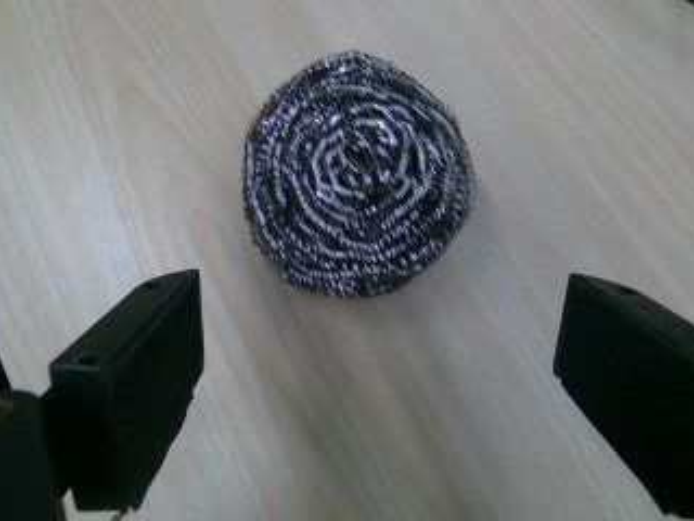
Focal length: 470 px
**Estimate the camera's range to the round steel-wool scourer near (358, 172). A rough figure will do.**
It's 113 mm away.

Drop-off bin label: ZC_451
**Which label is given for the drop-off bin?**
The drop-off bin's label is ZC_451.

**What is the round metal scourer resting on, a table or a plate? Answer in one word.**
Table

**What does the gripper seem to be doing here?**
It seems to be getting ready to pick up the object in front of it.

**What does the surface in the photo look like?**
It is a flat, light-coloured surface with a wood grain.

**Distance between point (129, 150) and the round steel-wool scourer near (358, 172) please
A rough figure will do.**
85 mm or so.

